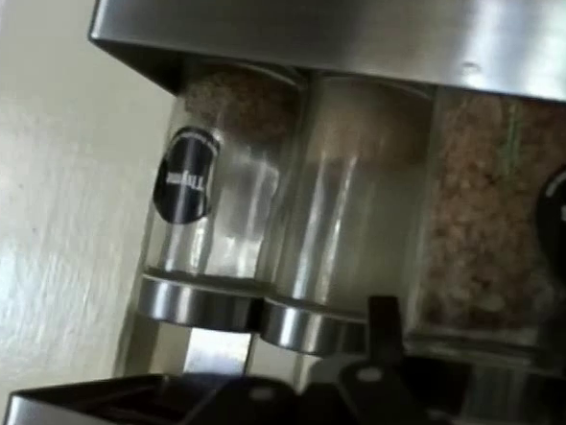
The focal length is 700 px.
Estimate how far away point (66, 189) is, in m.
0.27
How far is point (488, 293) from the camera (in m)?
0.17
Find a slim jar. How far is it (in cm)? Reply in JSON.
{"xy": [351, 200], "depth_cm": 21.8}
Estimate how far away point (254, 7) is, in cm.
18.4
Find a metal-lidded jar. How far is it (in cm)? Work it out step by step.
Position in the image: (236, 111)
Opposite edges: (156, 178), (271, 206)
Size in the image = sqrt((271 - 156)**2 + (206 - 178)**2) = 118 px
True size ~ 4.0 cm
Distance from the camera = focal length * true size / size in the image = 700 * 4.0 / 118 = 23.7 cm
